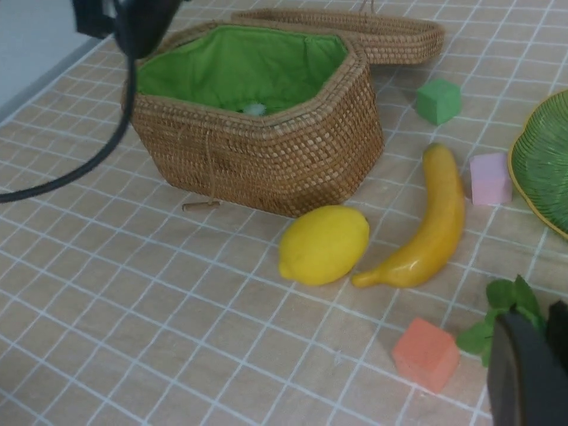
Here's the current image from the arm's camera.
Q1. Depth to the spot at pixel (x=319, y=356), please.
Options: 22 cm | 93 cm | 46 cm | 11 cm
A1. 46 cm

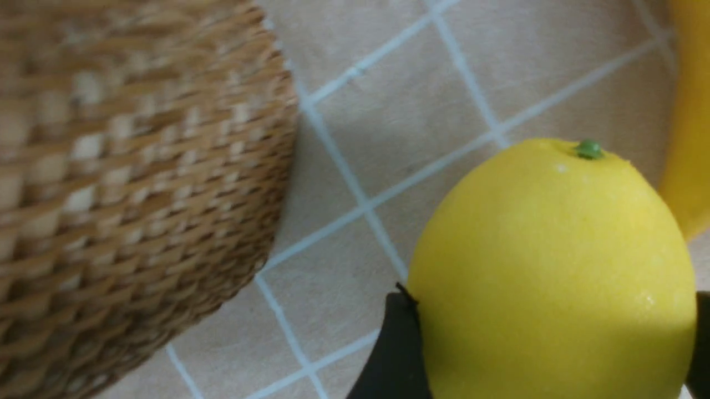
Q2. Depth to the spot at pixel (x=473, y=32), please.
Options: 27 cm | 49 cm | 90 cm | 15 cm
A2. 15 cm

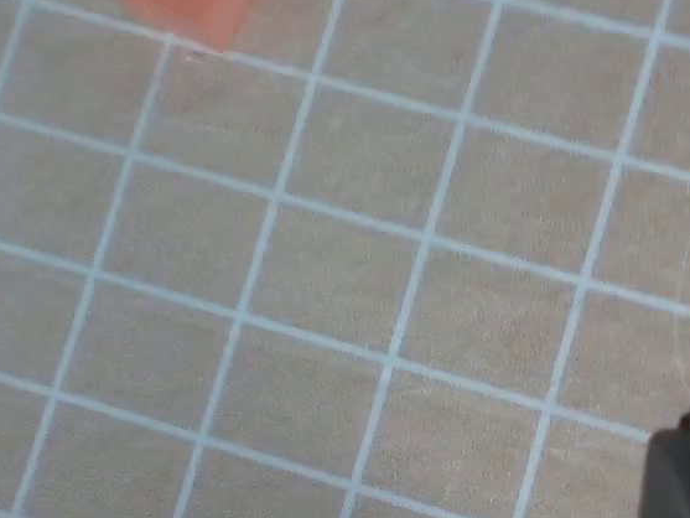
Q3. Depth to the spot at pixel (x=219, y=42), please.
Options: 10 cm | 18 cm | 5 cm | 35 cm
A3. 35 cm

